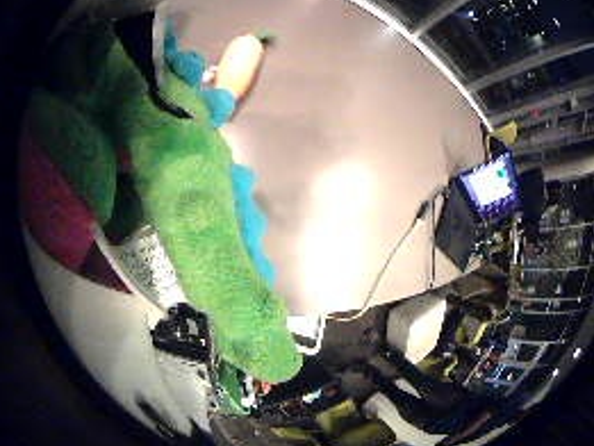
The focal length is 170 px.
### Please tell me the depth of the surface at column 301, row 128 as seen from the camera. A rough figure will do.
29 centimeters.

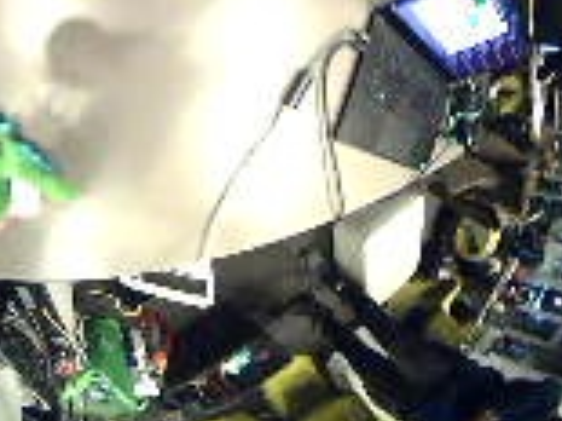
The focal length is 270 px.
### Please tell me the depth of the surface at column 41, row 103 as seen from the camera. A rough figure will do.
22 centimeters.

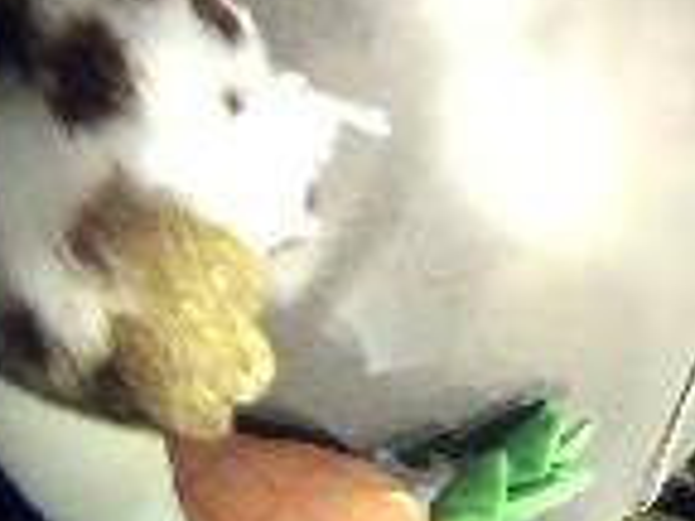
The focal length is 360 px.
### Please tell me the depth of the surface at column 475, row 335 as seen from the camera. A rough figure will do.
13 centimeters.

